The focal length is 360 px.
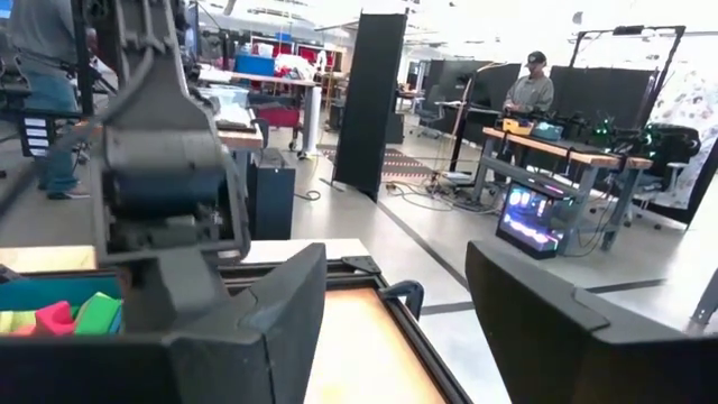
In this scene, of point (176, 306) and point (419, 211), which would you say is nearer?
point (176, 306)

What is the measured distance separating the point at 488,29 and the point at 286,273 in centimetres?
556.6

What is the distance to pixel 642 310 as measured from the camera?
2309 mm

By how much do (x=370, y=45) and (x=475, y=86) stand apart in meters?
1.346

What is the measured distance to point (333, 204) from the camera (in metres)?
3.398

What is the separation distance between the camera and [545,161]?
328.2 cm

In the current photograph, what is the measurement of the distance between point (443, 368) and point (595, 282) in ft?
8.804

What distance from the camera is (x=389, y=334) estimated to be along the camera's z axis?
53.9 cm

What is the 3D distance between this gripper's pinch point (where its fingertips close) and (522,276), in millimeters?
40

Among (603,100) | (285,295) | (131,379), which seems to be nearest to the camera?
(131,379)

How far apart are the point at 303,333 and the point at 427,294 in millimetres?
2215

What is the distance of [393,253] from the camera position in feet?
8.669

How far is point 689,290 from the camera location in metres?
2.645

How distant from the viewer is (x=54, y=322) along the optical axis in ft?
1.294

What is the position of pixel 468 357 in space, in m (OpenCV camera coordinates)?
(0.532, 0.759, 1.727)

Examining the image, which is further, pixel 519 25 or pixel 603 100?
pixel 519 25

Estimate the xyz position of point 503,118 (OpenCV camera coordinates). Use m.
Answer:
(1.458, -0.804, 3.614)

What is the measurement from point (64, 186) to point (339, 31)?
3.683 meters

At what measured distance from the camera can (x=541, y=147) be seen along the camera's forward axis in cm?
297.3

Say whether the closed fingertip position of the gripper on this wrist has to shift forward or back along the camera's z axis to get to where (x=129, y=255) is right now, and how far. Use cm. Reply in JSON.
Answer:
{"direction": "forward", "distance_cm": 8.3}

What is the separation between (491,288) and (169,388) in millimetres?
74

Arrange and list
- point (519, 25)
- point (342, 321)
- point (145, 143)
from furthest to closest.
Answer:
point (519, 25) > point (342, 321) > point (145, 143)

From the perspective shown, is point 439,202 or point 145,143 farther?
point 439,202

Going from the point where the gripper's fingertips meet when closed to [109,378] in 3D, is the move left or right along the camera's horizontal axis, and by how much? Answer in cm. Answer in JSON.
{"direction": "left", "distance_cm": 3.5}

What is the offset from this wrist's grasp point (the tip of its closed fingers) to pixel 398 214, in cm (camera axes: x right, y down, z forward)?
(37.4, 13.0, 325.7)

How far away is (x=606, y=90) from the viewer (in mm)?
3340

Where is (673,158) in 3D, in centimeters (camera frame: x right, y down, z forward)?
(304.0, -38.4, 344.9)
